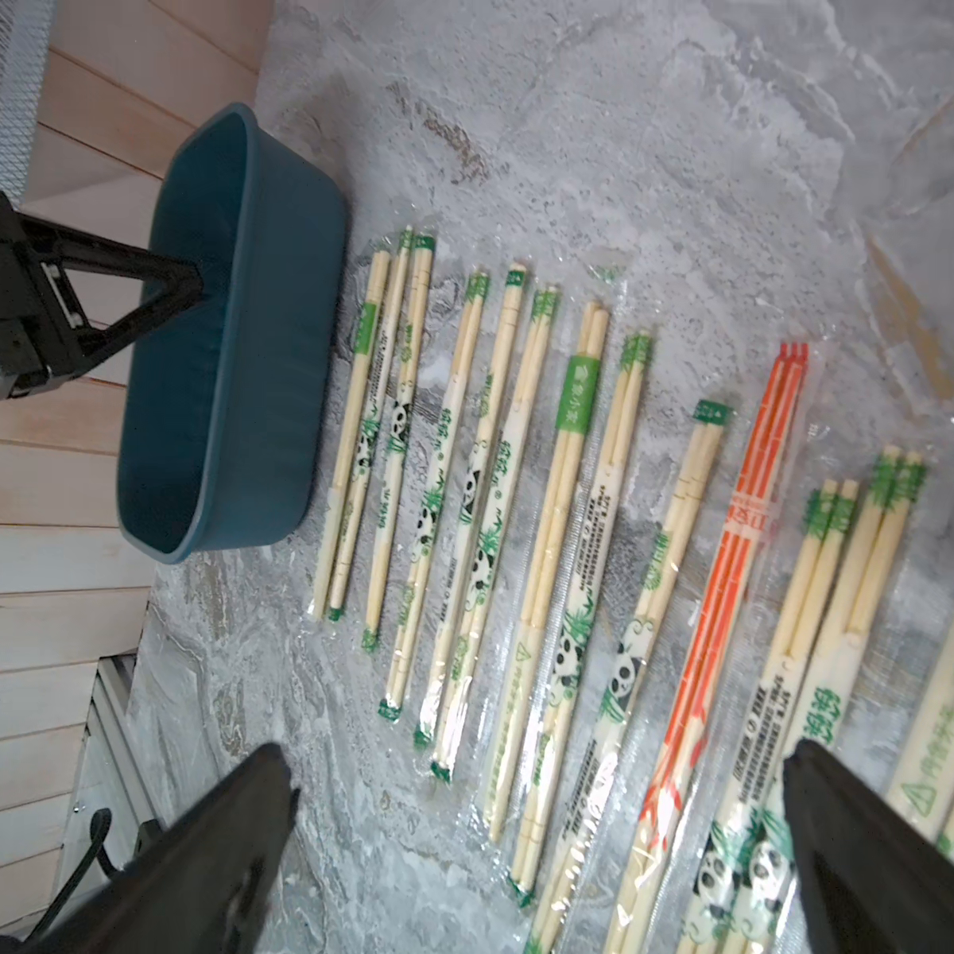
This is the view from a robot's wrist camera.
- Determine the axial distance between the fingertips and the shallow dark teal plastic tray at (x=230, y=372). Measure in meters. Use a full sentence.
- In the gripper's forward direction, the gap from the tips to the shallow dark teal plastic tray at (x=230, y=372) measures 0.198 meters.
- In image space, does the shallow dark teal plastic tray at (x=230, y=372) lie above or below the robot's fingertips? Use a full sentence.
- The shallow dark teal plastic tray at (x=230, y=372) appears above the robot's fingertips in the photo.
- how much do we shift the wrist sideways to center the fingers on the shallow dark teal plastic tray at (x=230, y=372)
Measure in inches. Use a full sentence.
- In the left-right direction, the shallow dark teal plastic tray at (x=230, y=372) is displaced from the claw by 6.3 inches left.
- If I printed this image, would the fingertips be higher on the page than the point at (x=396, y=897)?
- Yes.
